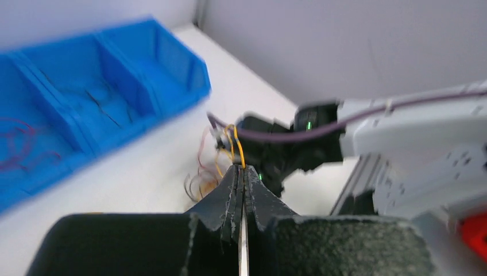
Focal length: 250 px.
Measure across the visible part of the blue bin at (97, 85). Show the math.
Physical span ≈ 24.4 cm
Edges: (50, 43), (109, 151)
Apparent span = sqrt((109 - 50)^2 + (151 - 43)^2) = 123 px
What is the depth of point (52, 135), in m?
0.51
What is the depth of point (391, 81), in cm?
61.8
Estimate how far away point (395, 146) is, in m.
0.29
